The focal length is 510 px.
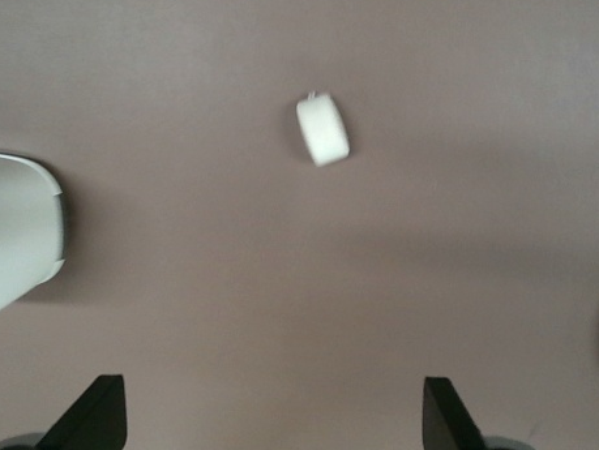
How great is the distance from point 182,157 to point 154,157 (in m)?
0.028

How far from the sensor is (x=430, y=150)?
19.73 inches

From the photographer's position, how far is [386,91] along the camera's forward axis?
0.488m

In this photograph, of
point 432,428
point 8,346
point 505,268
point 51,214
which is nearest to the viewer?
point 432,428

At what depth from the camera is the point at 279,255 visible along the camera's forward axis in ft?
1.746

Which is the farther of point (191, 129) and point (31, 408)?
point (31, 408)

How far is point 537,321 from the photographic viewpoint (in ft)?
1.788

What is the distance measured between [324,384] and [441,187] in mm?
253

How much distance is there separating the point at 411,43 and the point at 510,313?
302 mm

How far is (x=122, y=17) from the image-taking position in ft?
1.558

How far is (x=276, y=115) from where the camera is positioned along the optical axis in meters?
0.496

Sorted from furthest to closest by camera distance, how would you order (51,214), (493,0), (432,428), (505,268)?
(505,268) > (51,214) > (493,0) > (432,428)

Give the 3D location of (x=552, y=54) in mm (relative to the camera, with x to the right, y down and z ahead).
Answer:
(242, -163, 474)

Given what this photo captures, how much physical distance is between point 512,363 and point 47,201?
1.694 ft

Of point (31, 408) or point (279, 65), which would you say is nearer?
point (279, 65)

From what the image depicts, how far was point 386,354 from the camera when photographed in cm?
55.8

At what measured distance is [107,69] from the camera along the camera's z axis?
19.20 inches

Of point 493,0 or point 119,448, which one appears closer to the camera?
point 119,448

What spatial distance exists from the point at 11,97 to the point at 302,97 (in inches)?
11.31

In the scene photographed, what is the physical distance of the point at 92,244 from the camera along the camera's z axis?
534 mm

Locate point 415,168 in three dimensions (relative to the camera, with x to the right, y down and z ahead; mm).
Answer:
(117, -56, 506)

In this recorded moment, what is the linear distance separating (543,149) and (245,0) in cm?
32.4

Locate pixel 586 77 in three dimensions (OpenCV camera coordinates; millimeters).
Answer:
(277, -143, 479)
